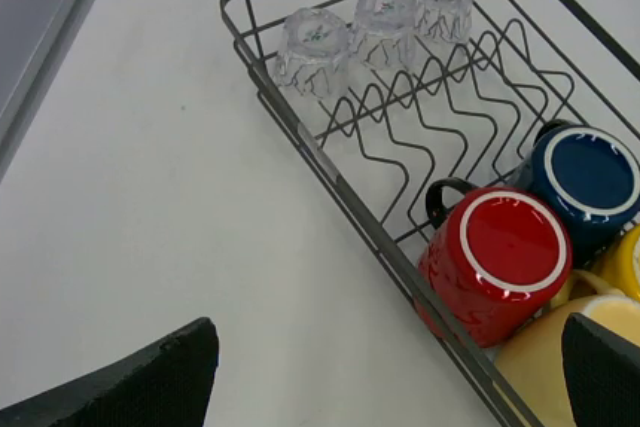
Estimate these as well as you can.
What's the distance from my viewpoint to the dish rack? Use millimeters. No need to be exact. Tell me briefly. The z-distance from the camera to the dish rack is 521 mm.
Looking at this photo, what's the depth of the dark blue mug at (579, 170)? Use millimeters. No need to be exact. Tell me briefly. The distance from the camera to the dark blue mug at (579, 170) is 394 mm.
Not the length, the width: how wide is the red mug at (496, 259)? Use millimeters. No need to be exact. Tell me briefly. To fit around the red mug at (496, 259), the fingers should spread 88 mm.
